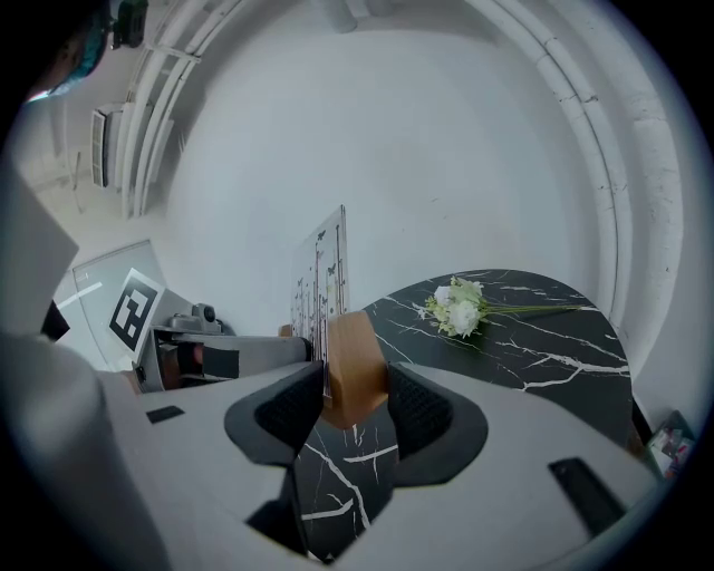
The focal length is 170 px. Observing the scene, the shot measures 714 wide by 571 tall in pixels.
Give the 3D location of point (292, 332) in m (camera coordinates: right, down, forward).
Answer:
(-0.060, 0.047, 0.150)

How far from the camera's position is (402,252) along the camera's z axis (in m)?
0.672

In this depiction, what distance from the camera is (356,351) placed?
0.330ft

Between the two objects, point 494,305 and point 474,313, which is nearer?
point 474,313

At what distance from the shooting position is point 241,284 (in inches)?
45.20

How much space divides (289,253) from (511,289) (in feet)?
3.097

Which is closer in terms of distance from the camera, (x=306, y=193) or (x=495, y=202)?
(x=495, y=202)

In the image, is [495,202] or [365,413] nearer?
[365,413]

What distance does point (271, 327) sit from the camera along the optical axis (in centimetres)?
119.7

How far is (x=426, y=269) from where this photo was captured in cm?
65.9

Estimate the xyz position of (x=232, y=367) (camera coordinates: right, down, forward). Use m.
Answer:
(-0.079, 0.054, 0.087)

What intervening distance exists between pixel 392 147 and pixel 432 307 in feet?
1.952

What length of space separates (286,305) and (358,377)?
104.6cm

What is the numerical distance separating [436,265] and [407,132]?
53.2 cm

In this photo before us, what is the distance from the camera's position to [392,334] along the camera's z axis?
45.8 centimetres

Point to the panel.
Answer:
(324, 286)

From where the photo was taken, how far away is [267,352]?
0.098 meters

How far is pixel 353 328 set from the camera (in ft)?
0.338
